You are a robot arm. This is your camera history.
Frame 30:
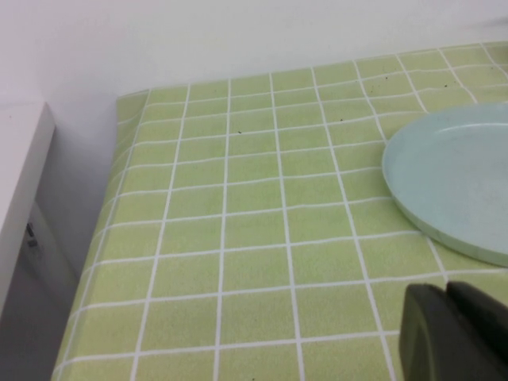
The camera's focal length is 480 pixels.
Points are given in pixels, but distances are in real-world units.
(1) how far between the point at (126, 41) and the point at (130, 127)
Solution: 10.1 centimeters.
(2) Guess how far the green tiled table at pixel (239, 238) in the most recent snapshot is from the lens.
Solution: 37.0 centimeters.
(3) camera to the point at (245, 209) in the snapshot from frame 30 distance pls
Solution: 39.7 centimeters.
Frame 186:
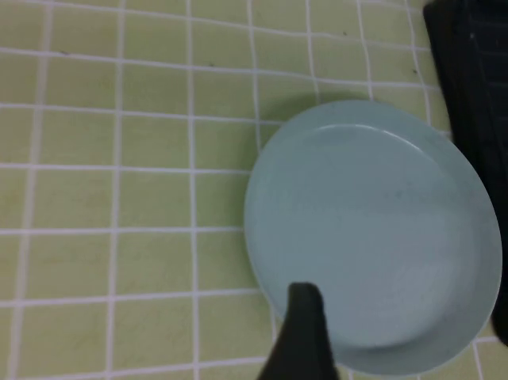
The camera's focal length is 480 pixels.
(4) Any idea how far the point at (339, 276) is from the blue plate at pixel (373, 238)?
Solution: 4.3 centimeters.
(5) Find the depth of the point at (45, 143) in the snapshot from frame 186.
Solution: 32.1 centimeters.
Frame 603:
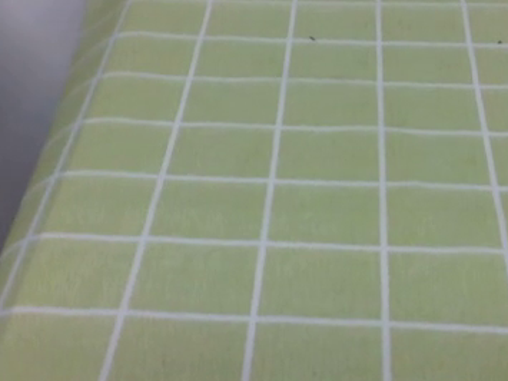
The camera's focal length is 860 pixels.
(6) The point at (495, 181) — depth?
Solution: 38.2 centimeters.
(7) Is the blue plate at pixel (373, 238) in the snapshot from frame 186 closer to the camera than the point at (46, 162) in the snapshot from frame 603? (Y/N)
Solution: Y.
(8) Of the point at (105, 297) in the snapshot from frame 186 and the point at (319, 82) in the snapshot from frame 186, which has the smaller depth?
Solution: The point at (105, 297) in the snapshot from frame 186.
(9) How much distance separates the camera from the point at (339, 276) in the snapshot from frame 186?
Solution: 33.9 centimeters.
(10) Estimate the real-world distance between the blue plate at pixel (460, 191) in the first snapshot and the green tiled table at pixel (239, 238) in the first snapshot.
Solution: 17.8 centimeters.
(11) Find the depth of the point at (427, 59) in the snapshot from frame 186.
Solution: 44.2 centimeters.
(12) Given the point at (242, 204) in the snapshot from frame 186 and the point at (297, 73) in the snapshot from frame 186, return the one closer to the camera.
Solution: The point at (242, 204) in the snapshot from frame 186.
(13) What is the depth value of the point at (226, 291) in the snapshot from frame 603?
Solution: 33.9 centimeters.
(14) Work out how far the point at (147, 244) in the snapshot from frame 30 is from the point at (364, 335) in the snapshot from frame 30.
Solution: 18.0 centimeters.
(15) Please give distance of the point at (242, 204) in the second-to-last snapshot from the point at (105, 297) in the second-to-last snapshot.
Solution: 11.1 centimeters.
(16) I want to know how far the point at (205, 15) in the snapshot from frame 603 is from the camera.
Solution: 51.6 centimeters.
